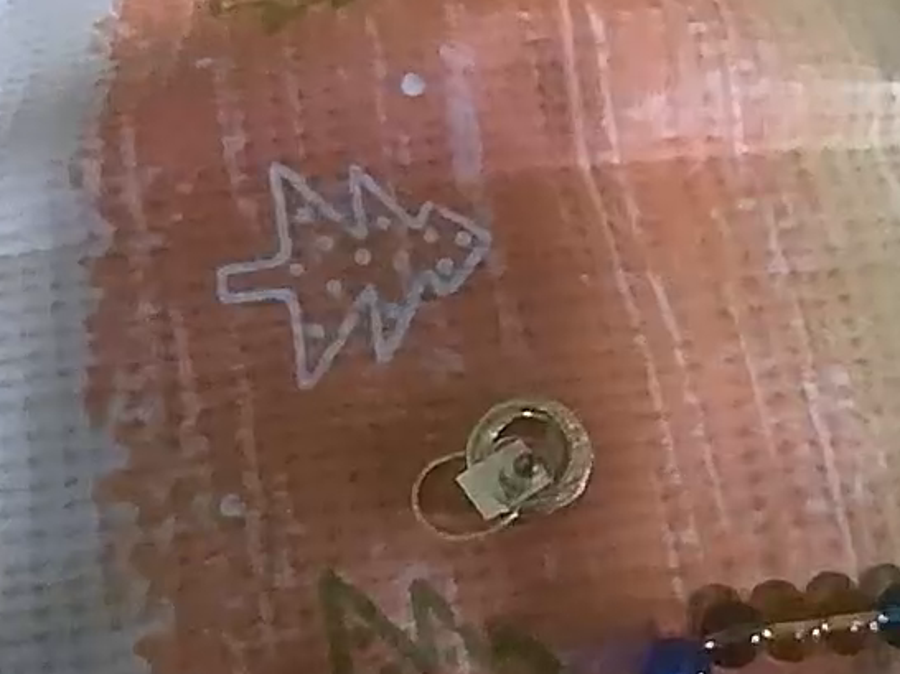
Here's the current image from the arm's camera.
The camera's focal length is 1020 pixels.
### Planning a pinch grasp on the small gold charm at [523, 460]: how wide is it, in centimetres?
Somewhere near 1.6 cm.

